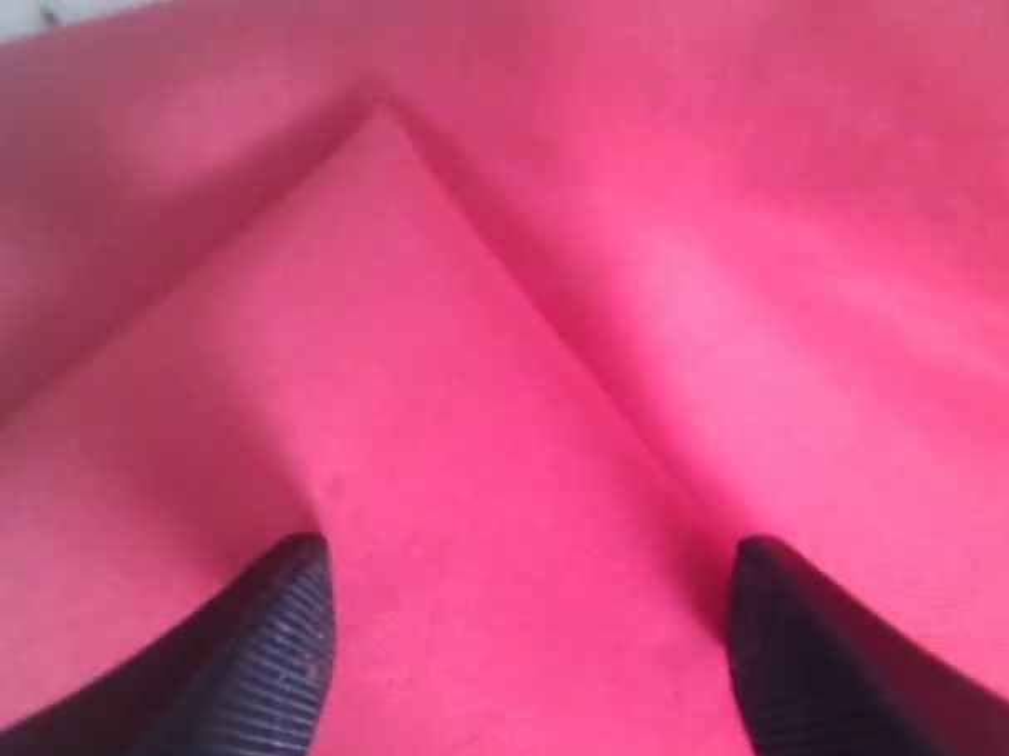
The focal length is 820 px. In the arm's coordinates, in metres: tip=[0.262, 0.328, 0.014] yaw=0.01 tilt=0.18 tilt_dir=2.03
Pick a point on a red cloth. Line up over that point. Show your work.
Red cloth: pixel (541, 299)
Going straight down, the gripper lands at: (545, 545)
Gap right in the picture ≈ -0.002 m
Gap up in the picture ≈ 0.040 m
Picture right, in the arm's axes = (cos(yaw), sin(yaw)) = (cos(0.01), sin(0.01)) = (1.000, 0.010)
Picture up, in the arm's axes = (-sin(yaw), cos(yaw)) = (-0.010, 1.000)
Move = gap right · picture right + gap up · picture up = -0.002 · (1.000, 0.010) + 0.040 · (-0.010, 1.000) = (-0.002, 0.040) m
Goal = tip + move = (0.262, 0.328) + (-0.002, 0.040) = (0.260, 0.368) m
Length of the move = √((-0.002)² + 0.040²) = 0.040 m
Lined up before moving (within 0.02 m)? 0.040 ≥ 0.02, so no
